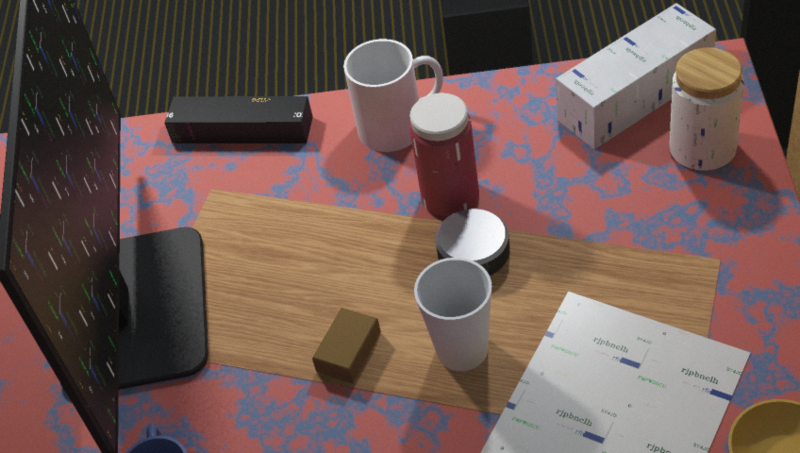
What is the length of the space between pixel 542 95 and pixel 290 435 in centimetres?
57.2

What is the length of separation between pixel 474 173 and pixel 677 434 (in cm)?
39.1

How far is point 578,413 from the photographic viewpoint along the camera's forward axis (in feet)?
4.394

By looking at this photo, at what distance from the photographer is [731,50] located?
166.2 centimetres

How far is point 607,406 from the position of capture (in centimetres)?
134.1

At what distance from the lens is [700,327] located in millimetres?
1391

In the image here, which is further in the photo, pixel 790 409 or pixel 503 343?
pixel 503 343

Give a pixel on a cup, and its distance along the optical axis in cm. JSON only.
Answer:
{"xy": [455, 298], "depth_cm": 139.0}

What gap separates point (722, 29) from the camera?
300.8 centimetres

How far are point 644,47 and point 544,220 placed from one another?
25.8cm

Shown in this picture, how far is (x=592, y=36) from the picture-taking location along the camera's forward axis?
3.049 m

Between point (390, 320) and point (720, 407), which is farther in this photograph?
point (390, 320)

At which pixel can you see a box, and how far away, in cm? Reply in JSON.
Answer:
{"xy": [628, 75], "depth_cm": 155.0}

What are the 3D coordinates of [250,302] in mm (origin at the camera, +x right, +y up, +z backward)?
(-175, -89, -1491)

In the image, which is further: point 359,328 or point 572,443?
point 359,328

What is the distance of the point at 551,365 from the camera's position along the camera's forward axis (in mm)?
1382

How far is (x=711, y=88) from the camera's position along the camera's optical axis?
143.5 cm

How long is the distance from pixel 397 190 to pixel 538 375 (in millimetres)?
325

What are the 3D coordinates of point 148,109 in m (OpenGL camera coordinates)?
(-0.607, 0.283, -3.079)
